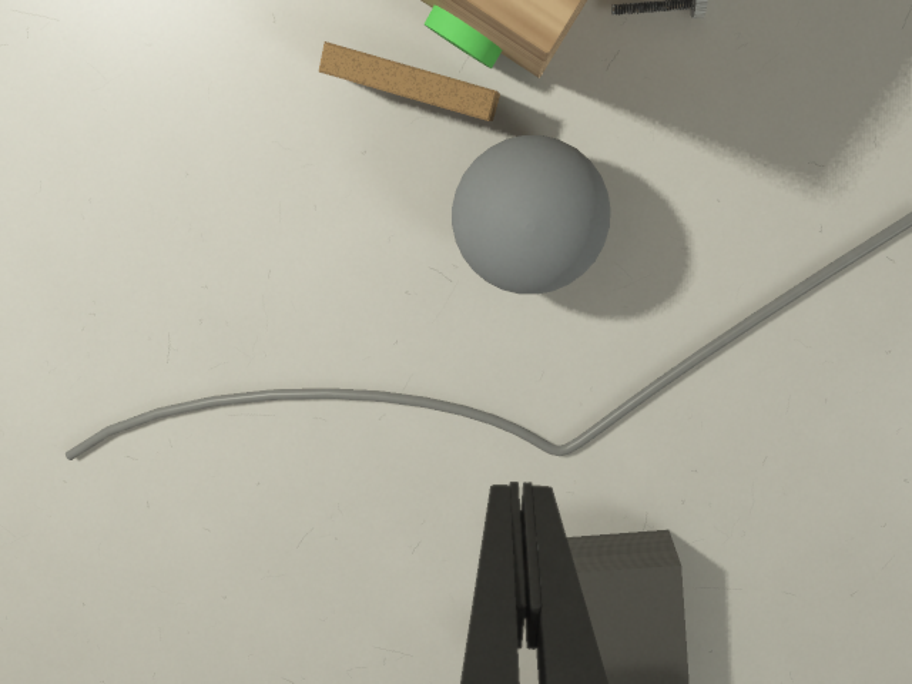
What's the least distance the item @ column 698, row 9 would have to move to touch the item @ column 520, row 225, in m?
0.05m.
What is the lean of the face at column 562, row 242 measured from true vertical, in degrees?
66 degrees.
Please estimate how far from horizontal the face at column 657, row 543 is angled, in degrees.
90 degrees.
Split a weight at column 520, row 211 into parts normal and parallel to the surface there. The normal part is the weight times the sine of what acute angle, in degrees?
79 degrees.
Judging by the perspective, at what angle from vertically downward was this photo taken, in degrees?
18 degrees.
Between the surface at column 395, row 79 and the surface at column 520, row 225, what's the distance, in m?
0.07m.
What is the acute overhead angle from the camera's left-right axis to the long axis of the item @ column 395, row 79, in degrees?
15 degrees.
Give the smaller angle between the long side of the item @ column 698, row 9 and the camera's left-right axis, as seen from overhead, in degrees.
3 degrees.
